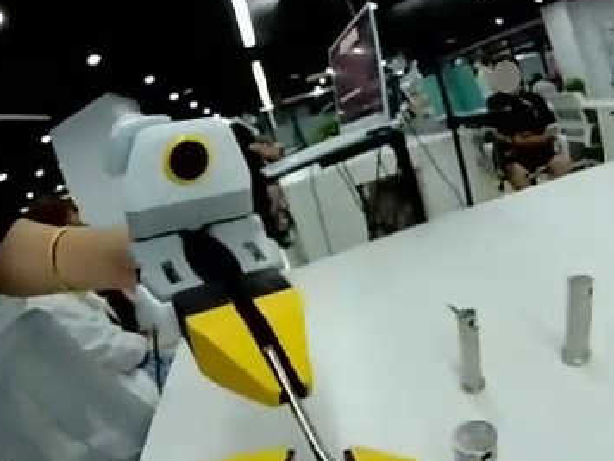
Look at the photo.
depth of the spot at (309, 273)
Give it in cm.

56.2 centimetres

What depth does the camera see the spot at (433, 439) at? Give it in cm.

19.4 centimetres

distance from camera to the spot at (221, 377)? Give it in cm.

12.3 centimetres

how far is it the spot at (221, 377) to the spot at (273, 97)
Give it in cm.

541.6 centimetres

